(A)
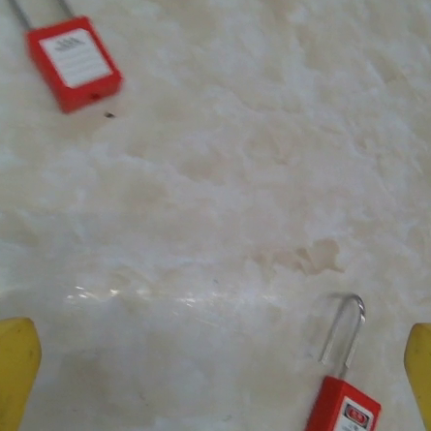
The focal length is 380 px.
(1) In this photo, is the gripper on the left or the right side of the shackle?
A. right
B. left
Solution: B
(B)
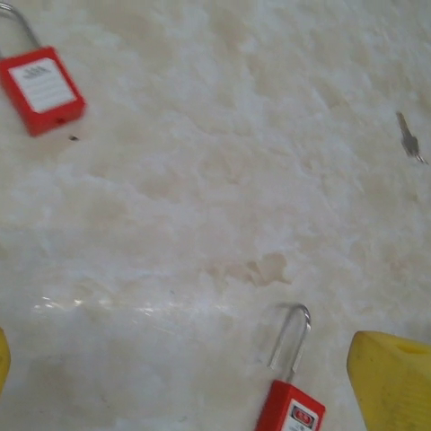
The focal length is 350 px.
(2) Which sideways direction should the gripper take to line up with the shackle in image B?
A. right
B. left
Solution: A
